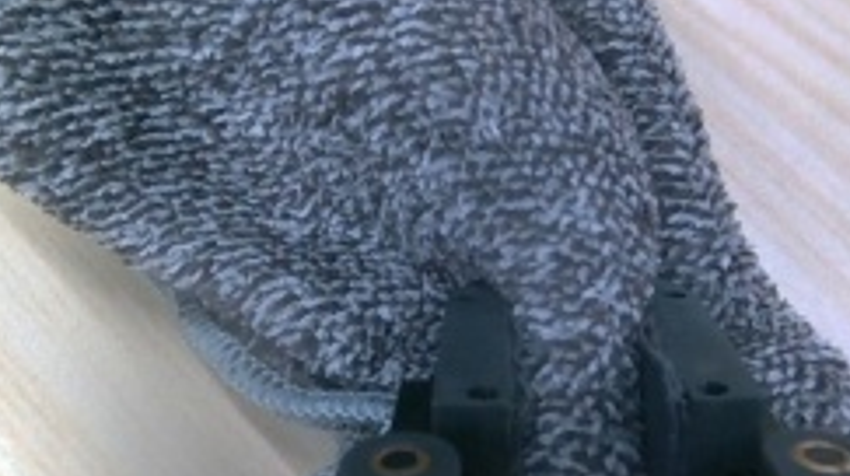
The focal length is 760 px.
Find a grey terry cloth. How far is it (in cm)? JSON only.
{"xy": [316, 78], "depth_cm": 9.3}
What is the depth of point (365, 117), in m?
0.093
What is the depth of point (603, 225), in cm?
9.0
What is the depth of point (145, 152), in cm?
9.4
